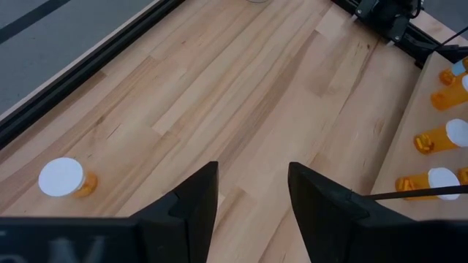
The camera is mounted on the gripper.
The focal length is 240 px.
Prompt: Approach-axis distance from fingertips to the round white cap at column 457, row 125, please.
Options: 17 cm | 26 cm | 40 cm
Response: 26 cm

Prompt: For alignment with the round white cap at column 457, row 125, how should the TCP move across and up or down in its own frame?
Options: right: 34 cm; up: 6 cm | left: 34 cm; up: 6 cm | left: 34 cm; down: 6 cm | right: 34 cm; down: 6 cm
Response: right: 34 cm; down: 6 cm

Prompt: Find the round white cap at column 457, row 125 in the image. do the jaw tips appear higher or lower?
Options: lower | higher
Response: lower

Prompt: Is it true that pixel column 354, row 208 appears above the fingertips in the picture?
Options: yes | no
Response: no

